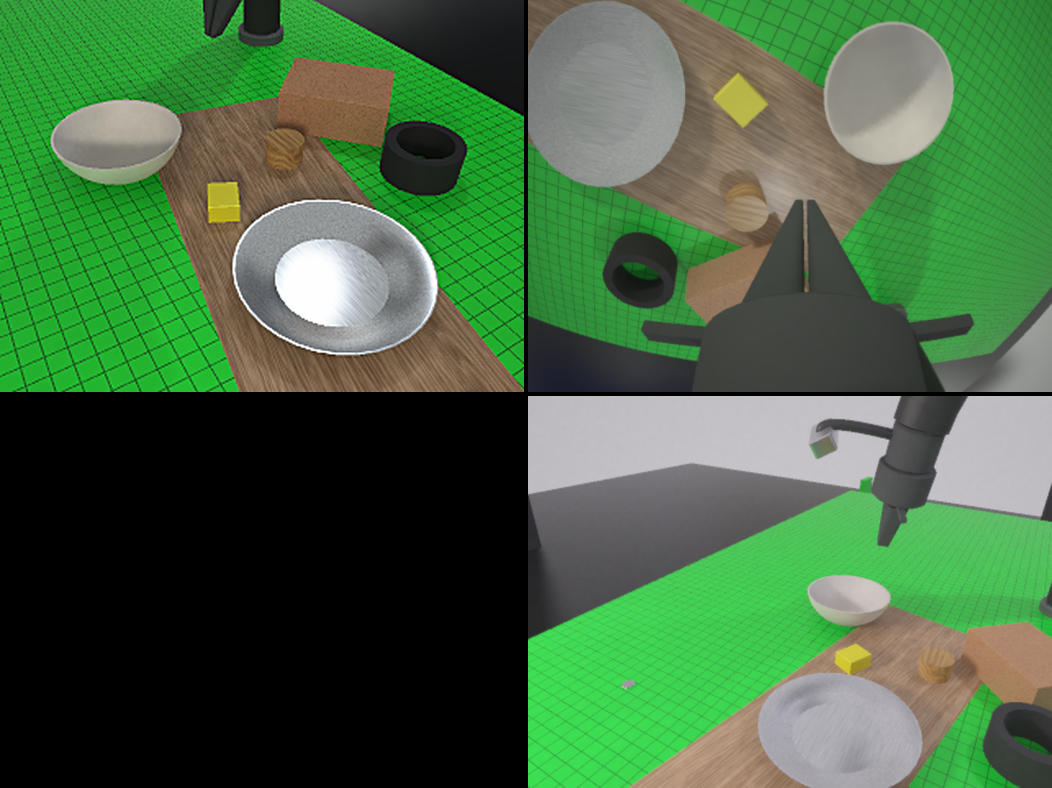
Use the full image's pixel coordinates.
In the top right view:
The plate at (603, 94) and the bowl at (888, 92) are 13.4 inches apart.
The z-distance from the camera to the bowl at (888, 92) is 13.8 inches.
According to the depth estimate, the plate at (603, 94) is 11.4 inches from the camera.
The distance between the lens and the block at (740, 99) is 12.1 inches.
